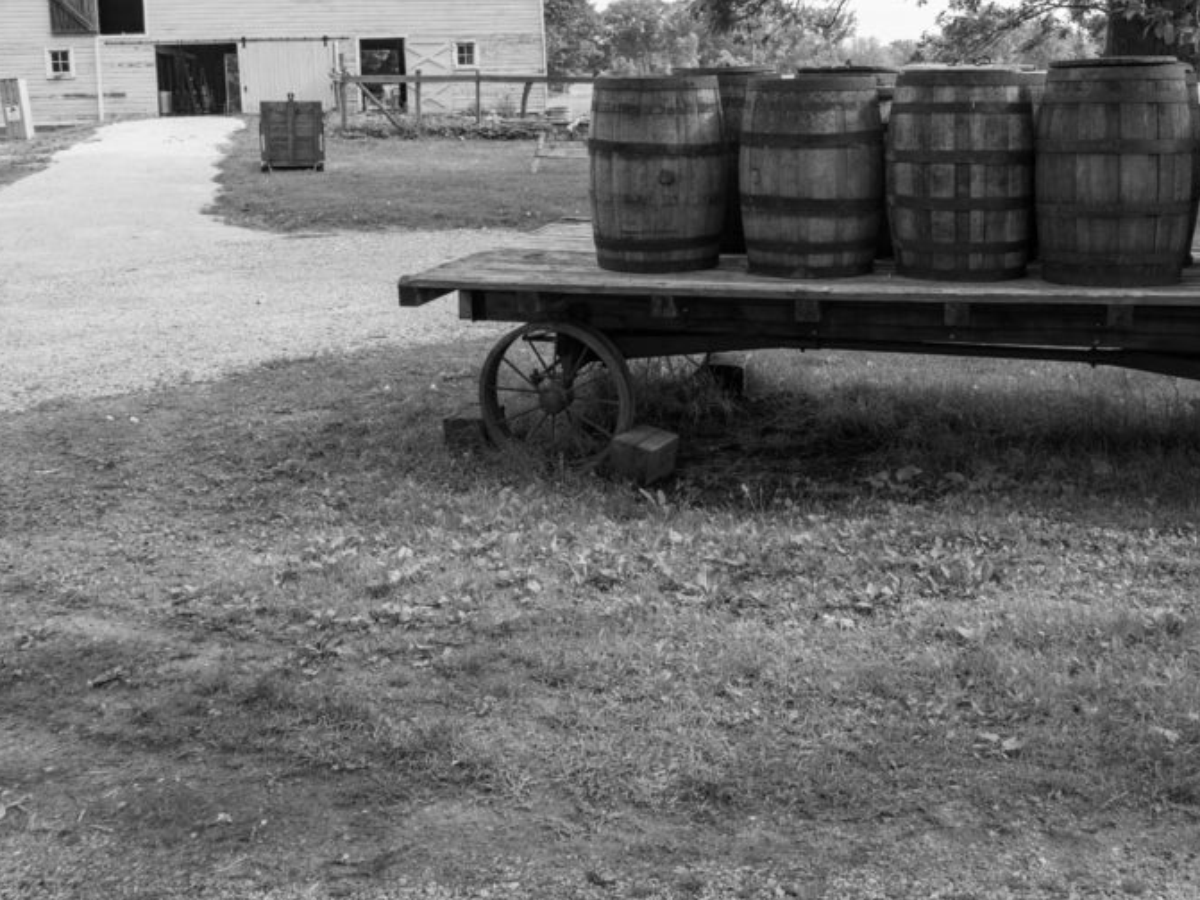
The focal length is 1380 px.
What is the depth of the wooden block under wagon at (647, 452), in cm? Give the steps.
Edges: (606, 457), (679, 456)
Physical size ≈ 31.4 cm
Size in the image = √((679 − 606)² + (457 − 456)²) = 73 px
Depth = focal length × physical size ÷ size in the image = 1380 × 31.4 ÷ 73 = 593.6 cm
